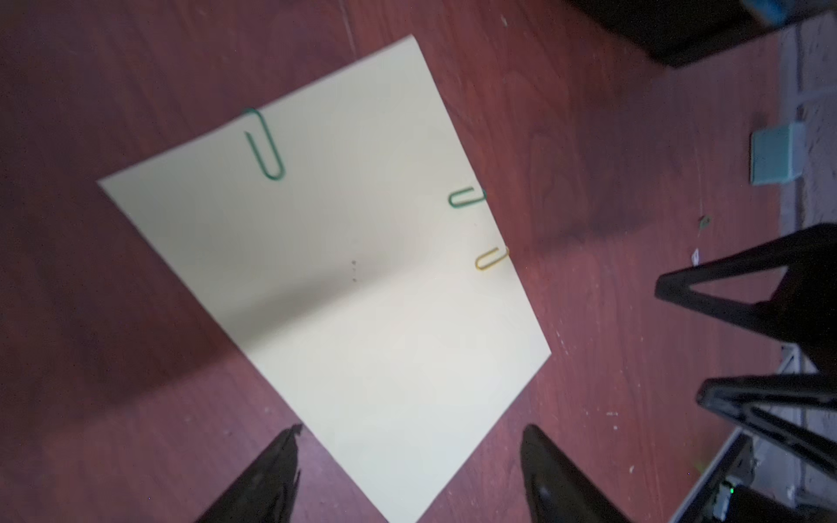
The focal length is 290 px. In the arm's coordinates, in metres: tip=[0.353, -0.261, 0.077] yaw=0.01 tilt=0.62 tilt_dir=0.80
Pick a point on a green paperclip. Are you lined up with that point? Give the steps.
Green paperclip: pixel (271, 177)
Going straight down, the gripper lands at: (357, 369)
Gap right in the image ≈ -0.038 m
Gap up in the image ≈ 0.086 m
Image right, in the arm's axes = (cos(yaw), sin(yaw)) = (cos(0.01), sin(0.01)) = (1.000, 0.010)
Image up, in the arm's axes = (-sin(yaw), cos(yaw)) = (-0.010, 1.000)
Move = gap right · image right + gap up · image up = -0.038 · (1.000, 0.010) + 0.086 · (-0.010, 1.000) = (-0.039, 0.086) m
New position = tip + move = (0.353, -0.261) + (-0.039, 0.086) = (0.314, -0.175) m
Distance to move = √((-0.039)² + 0.086²) = 0.094 m
Lined up (within 0.02 m)? 0.094 ≥ 0.02, so no
